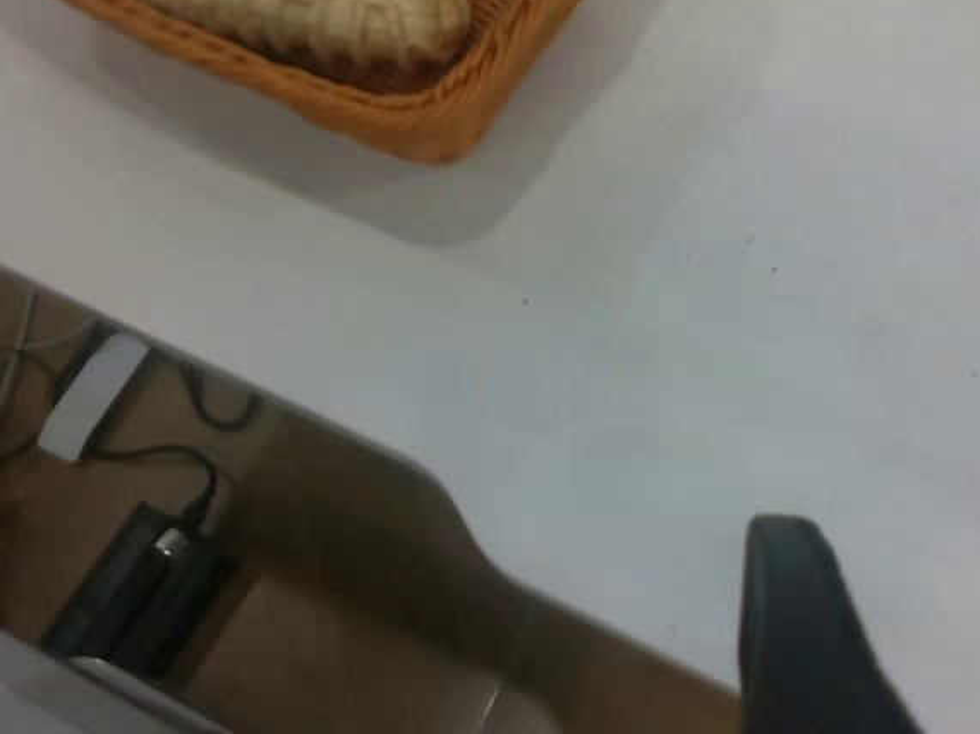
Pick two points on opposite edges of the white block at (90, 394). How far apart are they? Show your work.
Actual size ≈ 5.6 cm
Endpoints: (72, 382), (110, 407)
Size in pixels = √((110 − 72)² + (407 − 382)²) = 45 px
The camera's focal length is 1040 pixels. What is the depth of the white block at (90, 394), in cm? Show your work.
Distance from the camera = focal length × actual size / size in pixels = 1040 × 5.6 / 45 = 129.4 cm
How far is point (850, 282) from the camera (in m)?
0.45
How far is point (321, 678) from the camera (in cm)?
108.5
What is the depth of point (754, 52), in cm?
49.3
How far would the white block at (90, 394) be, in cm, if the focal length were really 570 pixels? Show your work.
Distance from the camera = focal length × actual size / size in pixels = 570 × 5.6 / 45 = 70.9 cm
